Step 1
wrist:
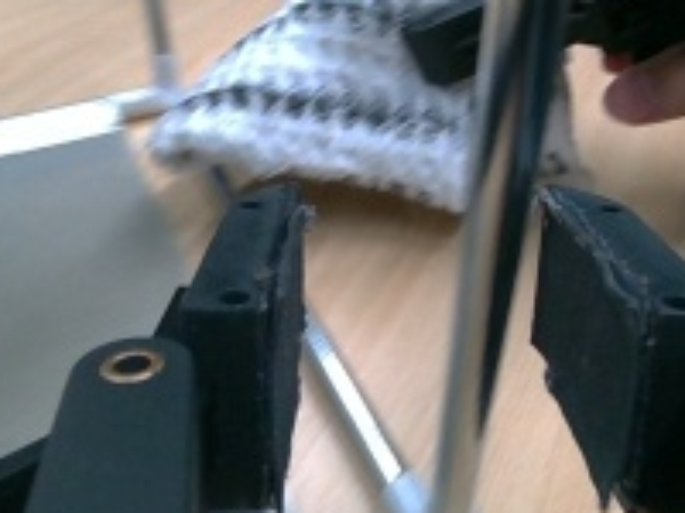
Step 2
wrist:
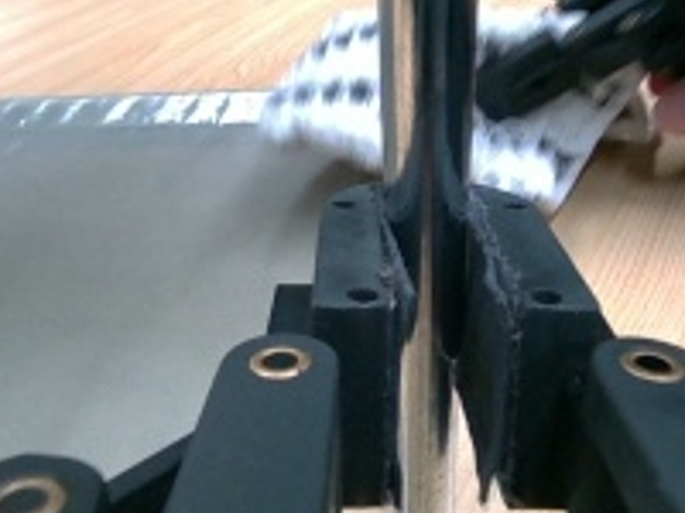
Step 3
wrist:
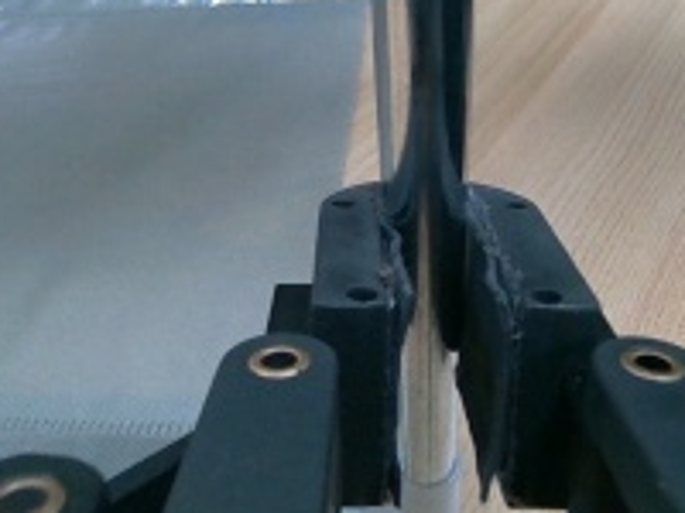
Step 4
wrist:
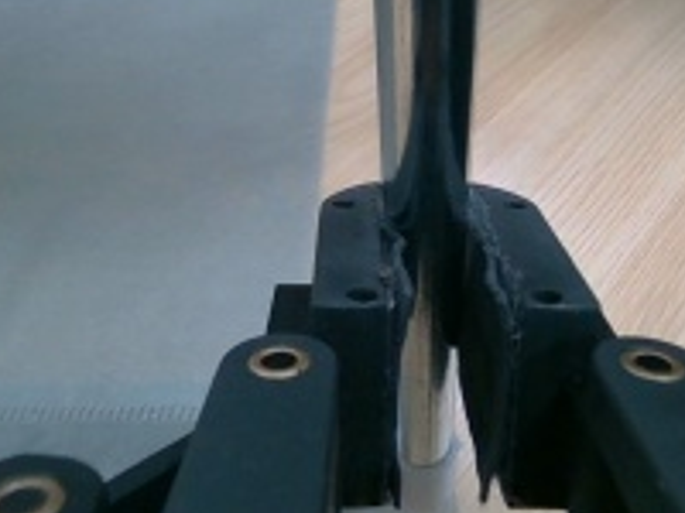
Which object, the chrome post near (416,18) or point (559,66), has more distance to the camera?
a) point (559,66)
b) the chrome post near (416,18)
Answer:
a) point (559,66)
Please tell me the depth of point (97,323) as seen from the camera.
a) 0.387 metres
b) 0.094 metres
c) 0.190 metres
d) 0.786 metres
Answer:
c) 0.190 metres
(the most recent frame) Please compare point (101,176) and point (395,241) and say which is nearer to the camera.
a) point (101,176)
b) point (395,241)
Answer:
b) point (395,241)
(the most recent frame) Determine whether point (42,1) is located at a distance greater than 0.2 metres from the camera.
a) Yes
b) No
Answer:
a) Yes
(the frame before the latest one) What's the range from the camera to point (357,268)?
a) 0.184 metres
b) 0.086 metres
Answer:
b) 0.086 metres
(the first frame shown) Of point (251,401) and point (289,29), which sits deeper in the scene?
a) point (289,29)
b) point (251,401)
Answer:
a) point (289,29)
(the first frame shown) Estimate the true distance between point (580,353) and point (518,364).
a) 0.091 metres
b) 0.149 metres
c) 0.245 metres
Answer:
b) 0.149 metres
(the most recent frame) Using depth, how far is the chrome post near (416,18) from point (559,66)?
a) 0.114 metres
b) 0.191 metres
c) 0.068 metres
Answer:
b) 0.191 metres
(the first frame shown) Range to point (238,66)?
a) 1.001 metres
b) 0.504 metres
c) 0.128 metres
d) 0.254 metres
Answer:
d) 0.254 metres
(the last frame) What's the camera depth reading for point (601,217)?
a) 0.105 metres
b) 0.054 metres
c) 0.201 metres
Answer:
c) 0.201 metres
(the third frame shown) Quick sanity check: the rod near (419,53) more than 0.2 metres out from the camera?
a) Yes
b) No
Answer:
b) No
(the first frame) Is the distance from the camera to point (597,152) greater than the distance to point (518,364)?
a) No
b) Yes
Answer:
b) Yes
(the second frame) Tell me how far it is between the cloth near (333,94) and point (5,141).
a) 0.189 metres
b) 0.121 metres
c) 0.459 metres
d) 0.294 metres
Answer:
a) 0.189 metres
